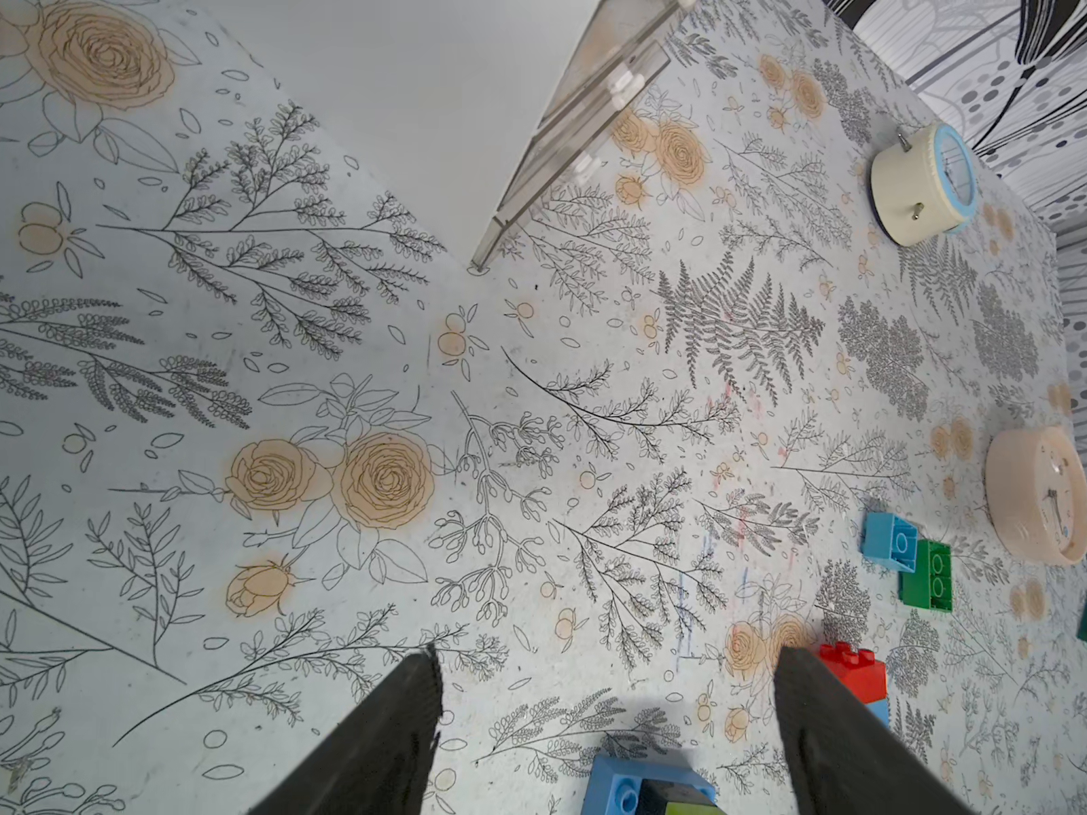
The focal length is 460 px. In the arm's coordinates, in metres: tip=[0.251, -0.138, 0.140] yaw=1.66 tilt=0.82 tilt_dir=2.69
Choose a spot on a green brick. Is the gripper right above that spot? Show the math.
Green brick: pixel (925, 587)
Spot straight below the gripper: (462, 585)
Offset right in the picture ~ 0.334 m
Offset up in the picture ~ -0.023 m
Picture right, in the arm's axes = (cos(yaw), sin(yaw)) = (cos(1.66), sin(1.66)) = (-0.089, 0.996)
Picture up, in the arm's axes = (-sin(yaw), cos(yaw)) = (-0.996, -0.089)
Move = offset right * picture right + offset up * picture up = 0.334 * (-0.089, 0.996) + (-0.023) * (-0.996, -0.089) = (-0.007, 0.335) m
New position = tip + move = (0.251, -0.138) + (-0.007, 0.335) = (0.244, 0.197) m
Length of the move = sqrt((-0.007)**2 + 0.335**2) = 0.335 m
Lined up (within 0.02 m)? 0.335 >= 0.02, so no
